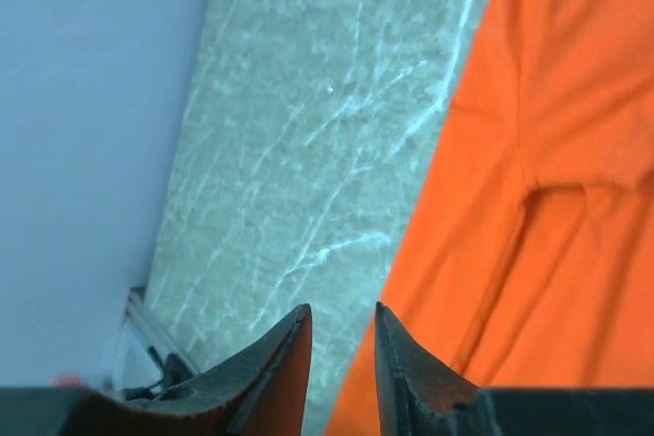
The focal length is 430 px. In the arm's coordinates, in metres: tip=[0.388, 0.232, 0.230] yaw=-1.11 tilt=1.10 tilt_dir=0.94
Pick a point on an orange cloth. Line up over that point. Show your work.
Orange cloth: pixel (547, 268)
Going straight down, the gripper lands at: (552, 294)
Gap right in the image ≈ -0.004 m
Gap up in the image ≈ 0.017 m
Image right, in the arm's axes = (cos(yaw), sin(yaw)) = (cos(-1.11), sin(-1.11)) = (0.445, -0.896)
Image up, in the arm's axes = (-sin(yaw), cos(yaw)) = (0.896, 0.445)
Move = gap right · image right + gap up · image up = -0.004 · (0.445, -0.896) + 0.017 · (0.896, 0.445) = (0.013, 0.011) m
Goal = tip + move = (0.388, 0.232) + (0.013, 0.011) = (0.401, 0.243) m
Distance to move = √(0.013² + 0.011²) = 0.017 m
Lined up before the move (within 0.02 m)? 0.017 < 0.02, so yes
